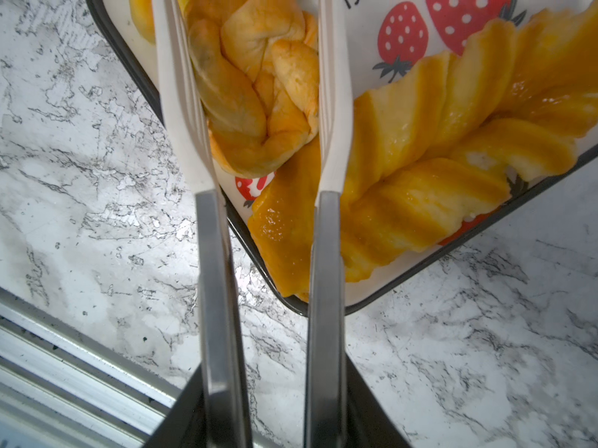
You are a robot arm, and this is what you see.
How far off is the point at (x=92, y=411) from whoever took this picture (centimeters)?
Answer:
19.2
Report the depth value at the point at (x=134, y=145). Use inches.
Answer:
6.3
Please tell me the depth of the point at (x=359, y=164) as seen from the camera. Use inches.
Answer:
5.4
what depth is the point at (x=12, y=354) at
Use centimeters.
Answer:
17.6
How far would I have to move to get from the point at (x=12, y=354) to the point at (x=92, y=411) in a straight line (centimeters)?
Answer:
7.2
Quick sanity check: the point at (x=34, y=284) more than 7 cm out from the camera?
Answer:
Yes.
